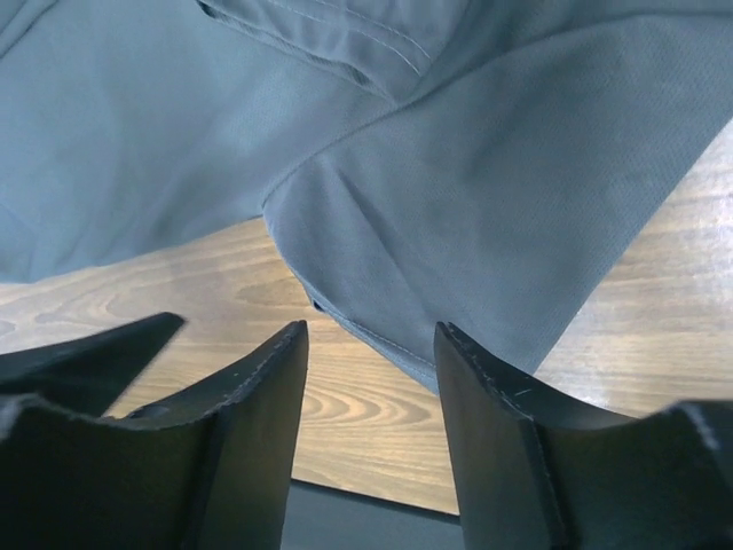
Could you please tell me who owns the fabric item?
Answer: I'm sorry, but I can't tell from the photo who owns it.
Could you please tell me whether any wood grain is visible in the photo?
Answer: Yes, wood grain is visible on the light brown surface.
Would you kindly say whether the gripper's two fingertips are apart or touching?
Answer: Apart, with a gap between them.
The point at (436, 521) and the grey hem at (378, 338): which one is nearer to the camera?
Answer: grey hem at (378, 338)
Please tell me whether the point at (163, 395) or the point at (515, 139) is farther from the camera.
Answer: point at (163, 395)
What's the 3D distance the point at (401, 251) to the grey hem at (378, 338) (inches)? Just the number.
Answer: 1.8
